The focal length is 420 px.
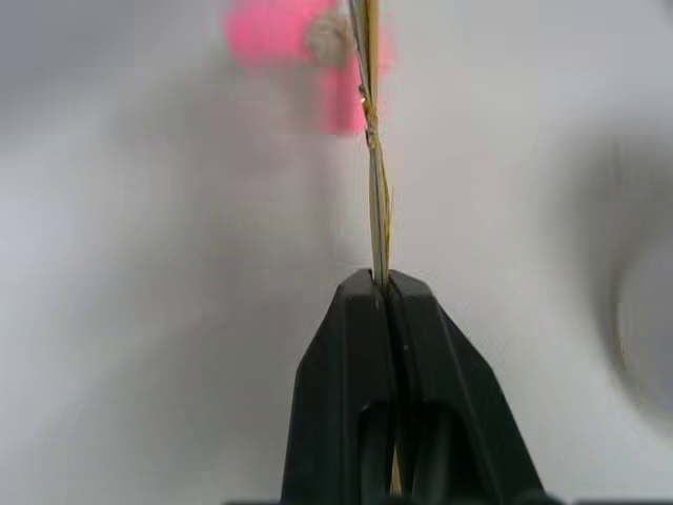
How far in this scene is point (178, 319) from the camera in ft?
0.376

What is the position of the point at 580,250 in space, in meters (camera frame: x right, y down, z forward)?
(0.079, -0.002, 0.132)

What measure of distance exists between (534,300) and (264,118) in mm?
101

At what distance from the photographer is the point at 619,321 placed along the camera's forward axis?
12.8 cm

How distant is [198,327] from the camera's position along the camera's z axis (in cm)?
11.4

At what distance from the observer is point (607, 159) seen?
0.455 ft

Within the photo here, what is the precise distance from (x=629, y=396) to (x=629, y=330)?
20mm

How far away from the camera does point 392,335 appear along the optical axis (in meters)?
0.074

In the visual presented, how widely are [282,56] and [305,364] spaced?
10.5 centimetres

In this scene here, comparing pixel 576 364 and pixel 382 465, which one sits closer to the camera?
pixel 382 465

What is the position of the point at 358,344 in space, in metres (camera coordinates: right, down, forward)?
(0.004, 0.015, 0.069)

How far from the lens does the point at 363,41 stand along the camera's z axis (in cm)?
8.8

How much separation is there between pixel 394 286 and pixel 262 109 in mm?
78

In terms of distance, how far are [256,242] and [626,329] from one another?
117 mm

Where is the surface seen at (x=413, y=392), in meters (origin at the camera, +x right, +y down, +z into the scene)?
(0.012, 0.021, 0.062)

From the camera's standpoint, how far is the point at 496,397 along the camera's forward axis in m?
0.064

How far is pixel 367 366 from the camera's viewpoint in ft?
0.214

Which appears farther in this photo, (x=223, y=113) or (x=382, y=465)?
(x=223, y=113)

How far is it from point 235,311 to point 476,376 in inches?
2.79

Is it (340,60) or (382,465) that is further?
(340,60)

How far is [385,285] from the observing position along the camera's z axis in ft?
0.285
